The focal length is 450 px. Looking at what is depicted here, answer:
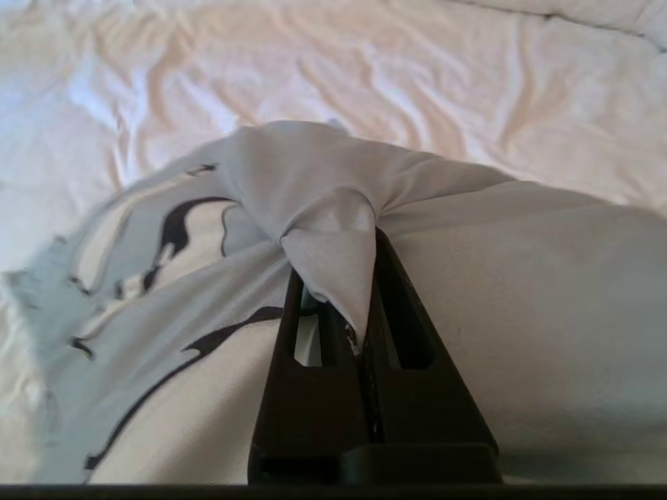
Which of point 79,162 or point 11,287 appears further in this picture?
point 79,162

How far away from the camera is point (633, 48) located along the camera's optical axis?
2.607 feet

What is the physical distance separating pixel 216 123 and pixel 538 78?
0.512 meters

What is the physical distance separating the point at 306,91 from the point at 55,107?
356mm

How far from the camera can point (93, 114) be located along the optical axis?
0.605 m

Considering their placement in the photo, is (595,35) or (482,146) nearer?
(482,146)

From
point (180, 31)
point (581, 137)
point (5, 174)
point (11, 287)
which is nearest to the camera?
point (11, 287)

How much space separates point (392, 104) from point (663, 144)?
0.379 metres

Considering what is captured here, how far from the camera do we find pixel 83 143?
571mm

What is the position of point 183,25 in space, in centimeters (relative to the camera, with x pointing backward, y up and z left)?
(-75.6, 38.6, 25.9)

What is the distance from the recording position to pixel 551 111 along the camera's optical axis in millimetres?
677

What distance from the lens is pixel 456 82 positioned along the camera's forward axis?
71.1cm

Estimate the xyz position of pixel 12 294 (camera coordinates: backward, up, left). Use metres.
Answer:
(-0.435, -0.045, 0.324)

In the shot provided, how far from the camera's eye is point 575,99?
2.298ft

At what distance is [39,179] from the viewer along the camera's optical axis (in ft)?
1.736

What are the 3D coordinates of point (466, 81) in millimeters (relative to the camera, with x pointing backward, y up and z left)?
(-714, 265, -207)

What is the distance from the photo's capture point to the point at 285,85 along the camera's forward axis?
674mm

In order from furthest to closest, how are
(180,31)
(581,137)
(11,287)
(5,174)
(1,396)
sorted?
1. (180,31)
2. (581,137)
3. (5,174)
4. (11,287)
5. (1,396)

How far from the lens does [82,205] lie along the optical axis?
1.673ft

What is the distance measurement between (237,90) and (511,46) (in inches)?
18.77

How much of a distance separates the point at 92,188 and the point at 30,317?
176 millimetres

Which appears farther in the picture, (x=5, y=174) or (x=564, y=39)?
(x=564, y=39)

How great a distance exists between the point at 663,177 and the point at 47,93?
0.854m
